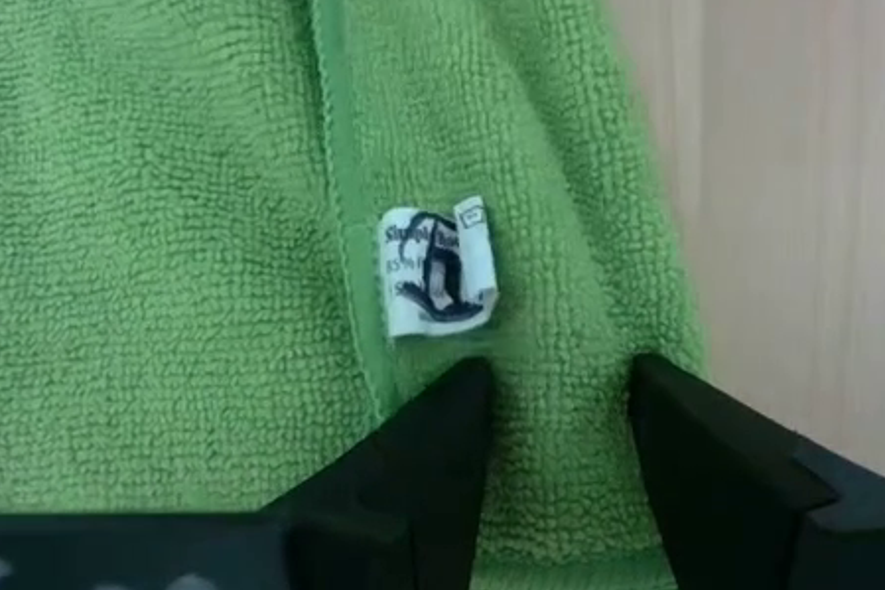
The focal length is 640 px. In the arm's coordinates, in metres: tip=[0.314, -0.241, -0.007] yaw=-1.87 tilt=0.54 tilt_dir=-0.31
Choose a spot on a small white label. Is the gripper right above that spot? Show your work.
Small white label: at (436, 271)
Going straight down, the gripper lands at: (555, 386)
Offset right in the image ≈ -0.019 m
Offset up in the image ≈ 0.019 m
Image right, in the arm's axes = (cos(yaw), sin(yaw)) = (cos(-1.87), sin(-1.87)) = (-0.295, -0.956)
Image up, in the arm's axes = (-sin(yaw), cos(yaw)) = (0.956, -0.295)
Move = offset right × image right + offset up × image up = -0.019 × (-0.295, -0.956) + 0.019 × (0.956, -0.295) = (0.024, 0.013) m
Goal = tip + move = (0.314, -0.241) + (0.024, 0.013) = (0.338, -0.228) m
Distance to move = √(0.024² + 0.013²) = 0.027 m
Lined up (within 0.02 m)? 0.027 ≥ 0.02, so no
